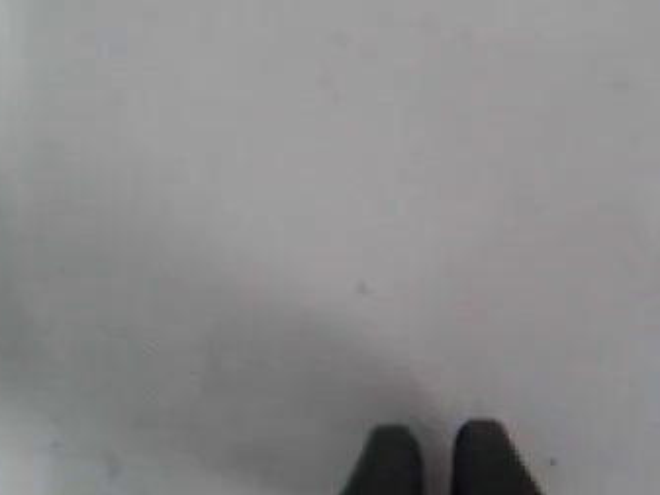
How far from the surface at (373,231) is the surface at (161,87)?
A. 2.6 inches
B. 1.4 inches
B.
What distance is the surface at (373,231) from the camera at?
A. 5.1 inches
B. 2.8 inches
C. 9.2 inches
D. 1.5 inches
A.
How far off is the surface at (308,8) from whoever took this picture?
A. 5.0 inches
B. 3.5 inches
C. 7.1 inches
A.
